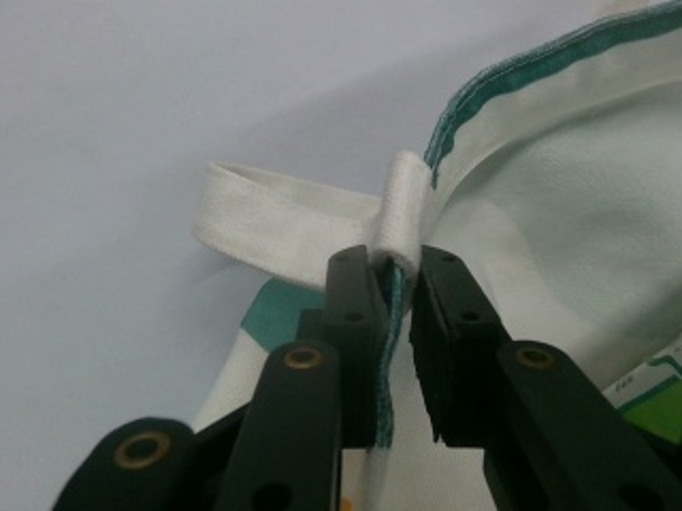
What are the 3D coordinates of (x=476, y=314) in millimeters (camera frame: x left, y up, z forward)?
(-23, -10, 80)

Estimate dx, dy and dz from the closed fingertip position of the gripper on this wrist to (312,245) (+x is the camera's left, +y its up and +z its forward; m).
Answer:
(0.019, 0.010, 0.014)

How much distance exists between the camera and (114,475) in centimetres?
5.5

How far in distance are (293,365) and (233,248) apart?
59mm

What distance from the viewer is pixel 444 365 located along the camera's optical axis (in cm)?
7.9

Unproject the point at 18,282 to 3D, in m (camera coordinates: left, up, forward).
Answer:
(0.126, -0.010, 0.181)

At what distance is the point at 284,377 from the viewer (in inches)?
2.67

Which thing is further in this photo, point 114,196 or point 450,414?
point 114,196

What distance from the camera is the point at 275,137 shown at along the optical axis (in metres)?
0.218

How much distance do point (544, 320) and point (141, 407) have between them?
0.165 metres

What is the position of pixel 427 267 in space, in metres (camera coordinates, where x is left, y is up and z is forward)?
(-0.019, -0.003, 0.100)

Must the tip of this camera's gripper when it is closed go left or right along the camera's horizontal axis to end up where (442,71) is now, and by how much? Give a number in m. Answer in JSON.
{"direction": "right", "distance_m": 0.043}

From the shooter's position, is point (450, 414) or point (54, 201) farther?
point (54, 201)

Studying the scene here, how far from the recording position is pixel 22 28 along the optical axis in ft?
0.719

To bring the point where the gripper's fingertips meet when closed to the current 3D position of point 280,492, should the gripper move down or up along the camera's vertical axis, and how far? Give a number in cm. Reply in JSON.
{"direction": "down", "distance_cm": 1.9}

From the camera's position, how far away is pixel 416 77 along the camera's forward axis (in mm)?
242

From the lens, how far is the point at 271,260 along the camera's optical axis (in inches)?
4.93

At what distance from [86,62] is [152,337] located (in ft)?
0.448

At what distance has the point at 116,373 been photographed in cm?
17.5

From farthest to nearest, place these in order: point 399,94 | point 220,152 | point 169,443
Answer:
point 399,94 → point 220,152 → point 169,443

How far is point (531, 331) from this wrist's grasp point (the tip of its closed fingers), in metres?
0.108

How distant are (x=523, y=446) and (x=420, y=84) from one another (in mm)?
213

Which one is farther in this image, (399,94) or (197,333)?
(399,94)

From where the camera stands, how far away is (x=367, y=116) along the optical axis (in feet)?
0.753

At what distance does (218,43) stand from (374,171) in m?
0.102

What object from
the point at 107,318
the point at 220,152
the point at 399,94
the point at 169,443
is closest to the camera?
the point at 169,443

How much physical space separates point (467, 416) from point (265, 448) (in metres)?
0.040
